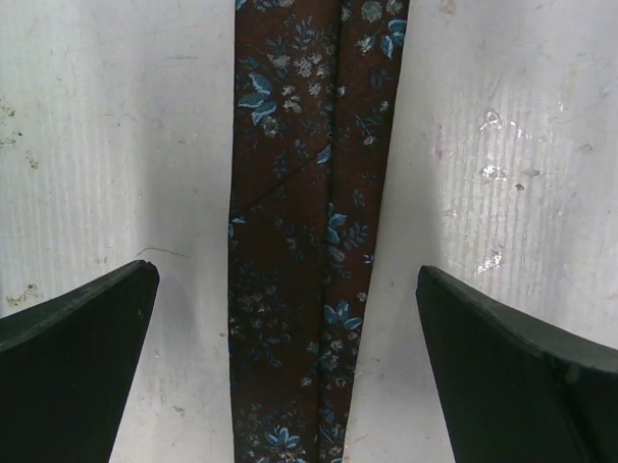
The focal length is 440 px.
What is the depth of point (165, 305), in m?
0.166
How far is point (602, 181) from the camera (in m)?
0.140
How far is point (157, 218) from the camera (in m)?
0.160
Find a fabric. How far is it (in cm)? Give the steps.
Position in the image: (321, 21)
Opposite edges: (231, 215), (378, 219)
Span in the image = √((378 - 231)² + (219 - 215)²) = 147 px
Real span ≈ 4.8 cm
Distance from the camera = focal length · real span / span in the image = 440 · 4.8 / 147 = 14.4 cm
